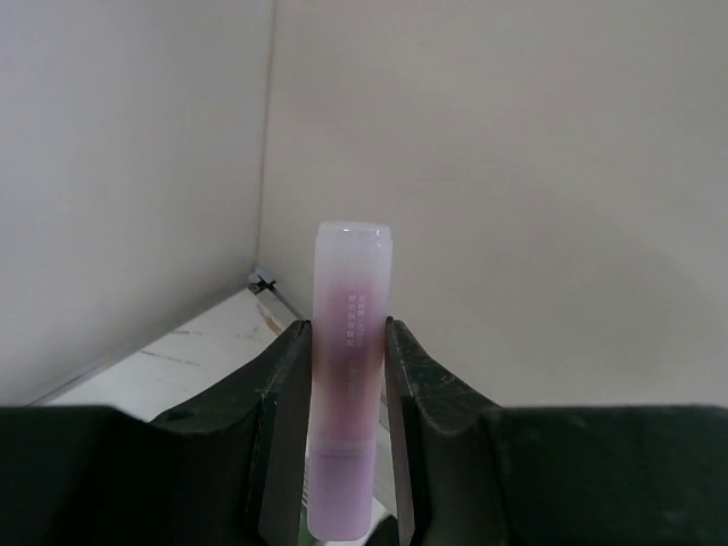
- Work out how far the spot at (236, 237) is from the camera's viewpoint. Answer in centimetres. Number only.
= 49
- How far would I have to move to get from the spot at (444, 163) to the spot at (156, 38) in a straight line? Answer in centimetres. Number only.
= 20
- Of the spot at (416, 507) and the spot at (26, 395), which sits deeper in the scene?
= spot at (26, 395)
- Could you work out the distance between the spot at (647, 311) and the spot at (354, 390)? Answer in centimetres. Number only.
= 20
- Answer this for the image: the spot at (444, 163) closer to the camera than the spot at (354, 390)?
= no
- The spot at (647, 311) — depth? Answer in centimetres. Number only.
= 25
- Is the gap between the camera and the spot at (156, 38) smaller than 15 cm?
= no
